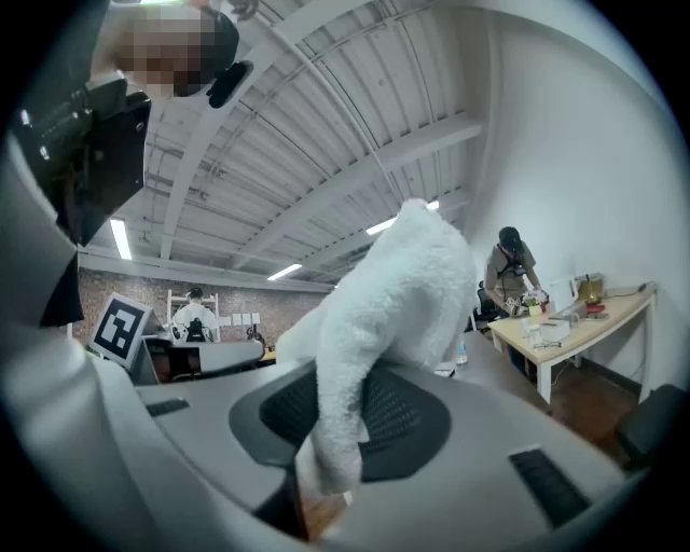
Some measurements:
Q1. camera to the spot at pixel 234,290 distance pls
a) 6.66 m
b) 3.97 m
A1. b

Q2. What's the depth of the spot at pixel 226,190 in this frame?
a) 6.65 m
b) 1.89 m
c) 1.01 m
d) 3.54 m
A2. b

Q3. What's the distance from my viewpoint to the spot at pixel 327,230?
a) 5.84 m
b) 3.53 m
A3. b

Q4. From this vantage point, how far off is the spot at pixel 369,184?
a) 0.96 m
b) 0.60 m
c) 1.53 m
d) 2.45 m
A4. d

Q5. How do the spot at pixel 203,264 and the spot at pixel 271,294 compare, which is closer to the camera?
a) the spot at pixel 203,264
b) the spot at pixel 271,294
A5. a

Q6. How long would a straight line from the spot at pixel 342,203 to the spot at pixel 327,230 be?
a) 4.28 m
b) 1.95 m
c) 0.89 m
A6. c

